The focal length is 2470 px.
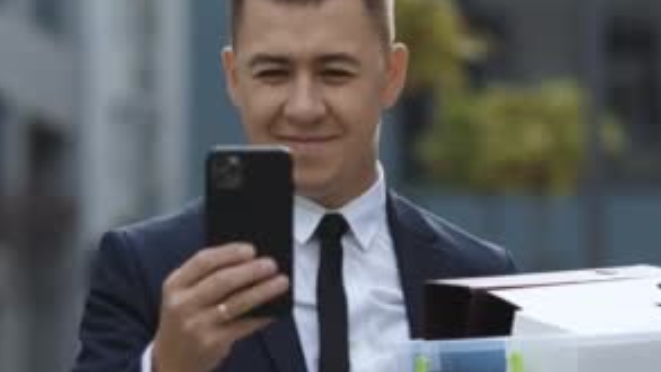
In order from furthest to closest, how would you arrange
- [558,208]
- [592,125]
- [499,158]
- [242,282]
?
[558,208] > [499,158] > [592,125] > [242,282]

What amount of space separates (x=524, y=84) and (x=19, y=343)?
20.5 m

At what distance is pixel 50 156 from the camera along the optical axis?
6393cm

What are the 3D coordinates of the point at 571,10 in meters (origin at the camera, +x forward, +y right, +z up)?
(43.94, 4.31, 3.15)

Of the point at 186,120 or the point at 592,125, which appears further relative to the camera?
the point at 186,120

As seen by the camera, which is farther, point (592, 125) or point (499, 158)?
point (499, 158)

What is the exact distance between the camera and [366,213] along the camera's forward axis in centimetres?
287

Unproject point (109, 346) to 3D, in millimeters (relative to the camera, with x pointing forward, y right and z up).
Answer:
(2752, -245, -178)

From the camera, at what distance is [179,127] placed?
4578 cm

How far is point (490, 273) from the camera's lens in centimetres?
302

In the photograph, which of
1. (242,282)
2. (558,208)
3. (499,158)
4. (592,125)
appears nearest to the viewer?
(242,282)

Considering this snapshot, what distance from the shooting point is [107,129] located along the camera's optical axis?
2063 inches

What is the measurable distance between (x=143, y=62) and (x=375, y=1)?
48257mm

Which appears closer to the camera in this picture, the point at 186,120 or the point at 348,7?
the point at 348,7

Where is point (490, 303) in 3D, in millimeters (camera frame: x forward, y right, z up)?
(2704, 176, -129)

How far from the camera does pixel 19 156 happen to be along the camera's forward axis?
60600 mm

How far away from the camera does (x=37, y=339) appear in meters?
61.2

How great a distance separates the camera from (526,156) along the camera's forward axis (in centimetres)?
3270

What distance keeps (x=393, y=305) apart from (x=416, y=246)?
9 centimetres

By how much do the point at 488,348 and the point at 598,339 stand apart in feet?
0.43

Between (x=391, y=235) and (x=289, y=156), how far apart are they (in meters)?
0.42

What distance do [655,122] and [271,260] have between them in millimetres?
41512

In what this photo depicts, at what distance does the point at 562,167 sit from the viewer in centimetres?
3313
